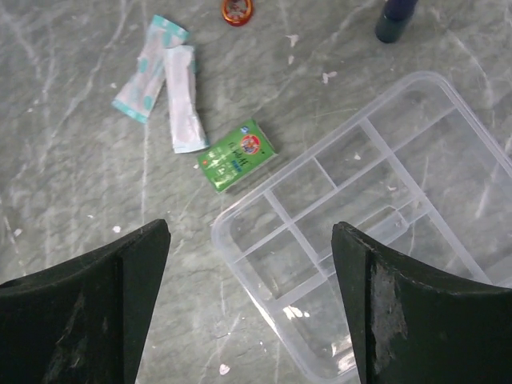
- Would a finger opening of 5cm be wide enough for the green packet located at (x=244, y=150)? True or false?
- true
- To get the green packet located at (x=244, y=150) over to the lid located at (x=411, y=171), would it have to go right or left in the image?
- right
